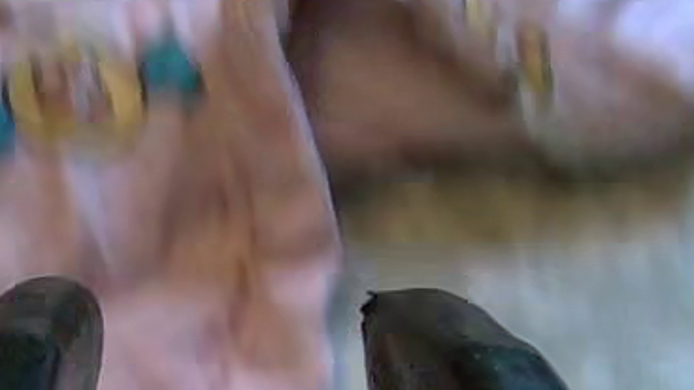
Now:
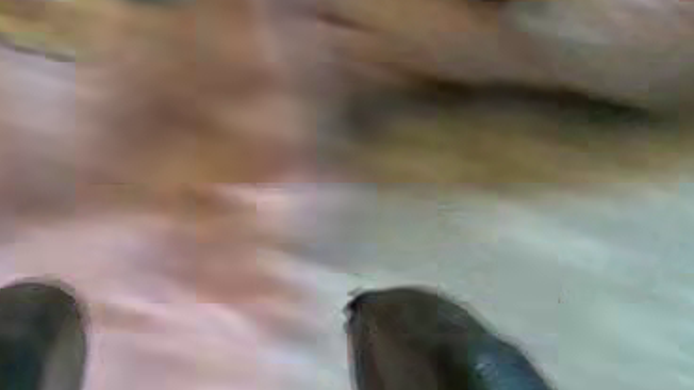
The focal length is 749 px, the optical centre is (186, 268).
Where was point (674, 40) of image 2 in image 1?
[484, 125]
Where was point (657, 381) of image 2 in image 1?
out of view
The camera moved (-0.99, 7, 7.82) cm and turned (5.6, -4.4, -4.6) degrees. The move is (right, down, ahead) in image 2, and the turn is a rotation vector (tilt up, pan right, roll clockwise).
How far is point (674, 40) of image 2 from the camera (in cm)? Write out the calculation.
Same point in image 1: (484, 125)
Lens distortion: too large to triangulate
Depth by eye ≈ 29.9 cm
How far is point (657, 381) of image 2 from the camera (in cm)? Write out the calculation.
Same point in image 1: out of view, so can't triangulate
Depth by eye ≈ 25.3 cm
